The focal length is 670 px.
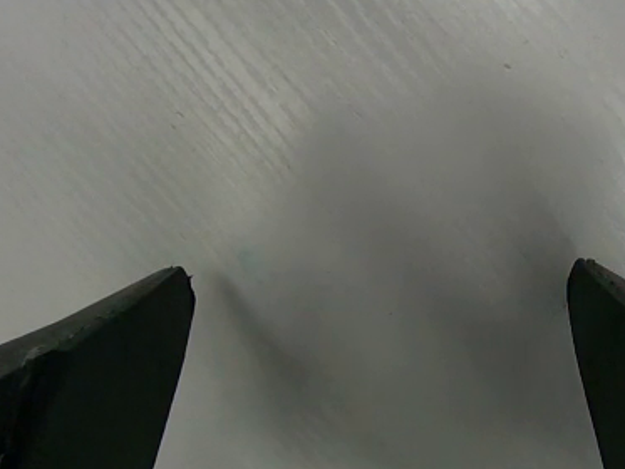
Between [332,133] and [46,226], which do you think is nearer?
[332,133]

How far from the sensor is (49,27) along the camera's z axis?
0.162 m

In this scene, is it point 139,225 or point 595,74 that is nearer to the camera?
point 595,74

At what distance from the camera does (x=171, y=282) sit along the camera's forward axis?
14.3 cm

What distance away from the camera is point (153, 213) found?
167 mm

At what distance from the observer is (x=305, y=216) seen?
15.8 centimetres

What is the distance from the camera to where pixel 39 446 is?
9.4 centimetres

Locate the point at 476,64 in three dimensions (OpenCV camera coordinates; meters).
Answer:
(0.036, -0.037, 0.141)

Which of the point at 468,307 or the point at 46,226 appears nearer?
the point at 468,307

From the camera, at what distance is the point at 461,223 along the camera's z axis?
150 millimetres

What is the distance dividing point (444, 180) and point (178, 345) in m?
0.068

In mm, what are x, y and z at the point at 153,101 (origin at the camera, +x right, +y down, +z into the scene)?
(-37, -32, 160)

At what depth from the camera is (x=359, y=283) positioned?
6.25 inches

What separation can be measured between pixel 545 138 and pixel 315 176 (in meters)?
0.053

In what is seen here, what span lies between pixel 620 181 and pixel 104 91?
0.398 ft

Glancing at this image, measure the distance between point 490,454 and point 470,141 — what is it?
0.253 feet

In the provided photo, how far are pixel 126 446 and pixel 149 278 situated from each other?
0.034m

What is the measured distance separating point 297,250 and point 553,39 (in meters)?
0.076

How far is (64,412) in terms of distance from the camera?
0.101 metres

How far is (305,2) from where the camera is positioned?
147 mm

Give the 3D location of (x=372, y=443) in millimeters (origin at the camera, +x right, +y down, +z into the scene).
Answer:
(15, 52, 168)
